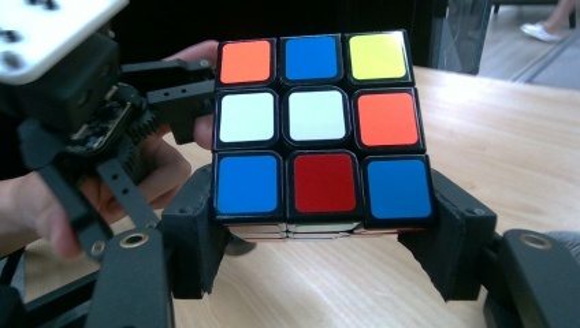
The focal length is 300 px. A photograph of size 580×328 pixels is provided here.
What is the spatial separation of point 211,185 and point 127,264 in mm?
29

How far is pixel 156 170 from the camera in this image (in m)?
0.196

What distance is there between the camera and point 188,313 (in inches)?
8.38

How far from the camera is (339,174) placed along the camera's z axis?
0.268ft

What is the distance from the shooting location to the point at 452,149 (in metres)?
0.316

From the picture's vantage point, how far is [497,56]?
6.720 ft

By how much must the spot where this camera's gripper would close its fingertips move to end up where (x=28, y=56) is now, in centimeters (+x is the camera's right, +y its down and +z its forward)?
(-11.0, -4.8, 0.2)

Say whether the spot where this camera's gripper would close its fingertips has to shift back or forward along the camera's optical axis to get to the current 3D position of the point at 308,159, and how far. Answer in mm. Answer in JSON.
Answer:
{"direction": "back", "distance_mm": 29}

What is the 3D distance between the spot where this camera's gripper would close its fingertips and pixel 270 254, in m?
0.150

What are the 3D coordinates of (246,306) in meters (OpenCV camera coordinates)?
(-0.030, 0.102, 0.210)

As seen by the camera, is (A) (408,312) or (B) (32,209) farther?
(A) (408,312)

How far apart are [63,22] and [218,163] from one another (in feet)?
0.343

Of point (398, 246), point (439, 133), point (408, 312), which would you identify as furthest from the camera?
point (439, 133)

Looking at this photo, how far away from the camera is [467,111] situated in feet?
1.223

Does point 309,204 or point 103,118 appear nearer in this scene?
point 309,204

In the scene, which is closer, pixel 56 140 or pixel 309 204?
pixel 309 204

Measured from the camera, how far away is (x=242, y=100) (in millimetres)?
89

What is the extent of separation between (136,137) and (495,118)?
0.381 m

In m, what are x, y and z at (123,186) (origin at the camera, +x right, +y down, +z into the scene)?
(-0.080, 0.011, 0.142)

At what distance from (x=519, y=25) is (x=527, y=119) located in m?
3.004

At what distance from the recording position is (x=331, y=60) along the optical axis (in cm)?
9.2

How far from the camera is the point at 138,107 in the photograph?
6.61 inches

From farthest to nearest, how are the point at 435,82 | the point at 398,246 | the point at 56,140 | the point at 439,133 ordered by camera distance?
the point at 435,82, the point at 439,133, the point at 398,246, the point at 56,140

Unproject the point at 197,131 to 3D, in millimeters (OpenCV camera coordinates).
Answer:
(-58, -20, 188)

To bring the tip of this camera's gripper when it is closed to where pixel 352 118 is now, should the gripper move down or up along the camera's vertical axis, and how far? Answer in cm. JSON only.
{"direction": "up", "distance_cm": 2.0}

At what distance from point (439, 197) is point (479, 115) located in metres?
0.347
